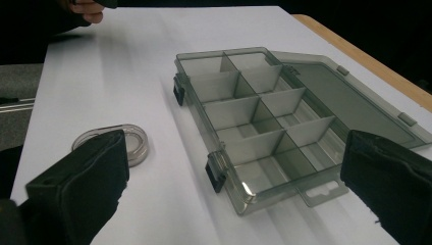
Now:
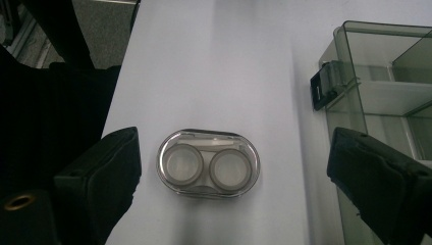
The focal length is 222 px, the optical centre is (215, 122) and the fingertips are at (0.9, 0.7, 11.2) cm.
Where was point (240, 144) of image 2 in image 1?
[131, 129]
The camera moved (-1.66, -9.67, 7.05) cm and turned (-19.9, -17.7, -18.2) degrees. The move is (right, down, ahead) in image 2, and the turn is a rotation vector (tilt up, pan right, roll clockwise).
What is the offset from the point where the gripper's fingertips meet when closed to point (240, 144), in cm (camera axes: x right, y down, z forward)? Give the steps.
Same point in image 1: (131, 129)
Lens distortion: small
Corrected for the turn = (131, 129) rotated by (19.9, 17.7, 18.2) degrees = (214, 36)
Parallax in y = 36 - 144 = -108 px
Pixels from centre = 36 - 122 = -86 px
Depth = (focal length × move down - pixels from centre × move ahead) / parallax = (222 × (-9.67) - (-86) × 7.05) / (-108) = (-2146.74 - (-606.3)) / (-108) = -1540.44 / (-108) = 14.3 cm
Right of the camera = (x - centre x) × depth / focal length = (240 - 215) × 14.3 / 222 = 1.6 cm
Down from the camera = (y - centre y) × depth / focal length = (144 - 122) × 14.3 / 222 = 1.4 cm
From the fingertips = (right, down, depth) - fingertips = (1.6, 1.4, 14.3) - (0.9, 0.7, 11.2) = (0.7, 0.7, 3.1) cm
Would the fingertips close on that exact spot? no
